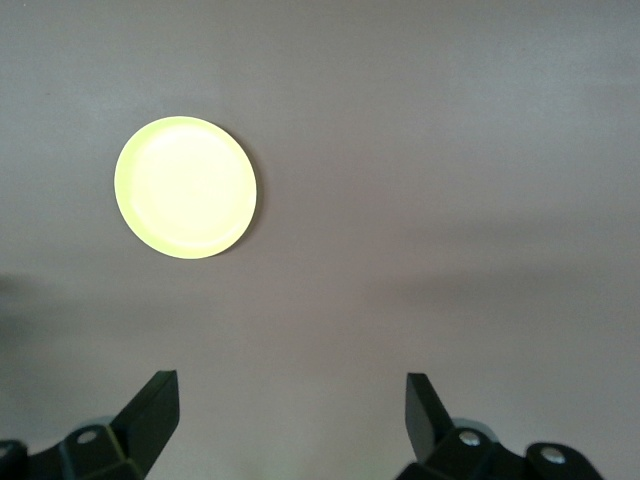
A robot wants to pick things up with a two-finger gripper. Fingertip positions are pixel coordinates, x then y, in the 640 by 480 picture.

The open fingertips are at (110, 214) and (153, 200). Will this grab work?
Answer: Yes

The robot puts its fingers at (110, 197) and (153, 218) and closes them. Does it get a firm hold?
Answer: No

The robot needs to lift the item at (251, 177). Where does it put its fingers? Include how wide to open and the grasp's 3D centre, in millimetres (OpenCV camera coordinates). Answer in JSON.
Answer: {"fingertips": [[201, 234], [210, 262]], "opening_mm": 40, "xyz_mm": [-161, 10, 535]}

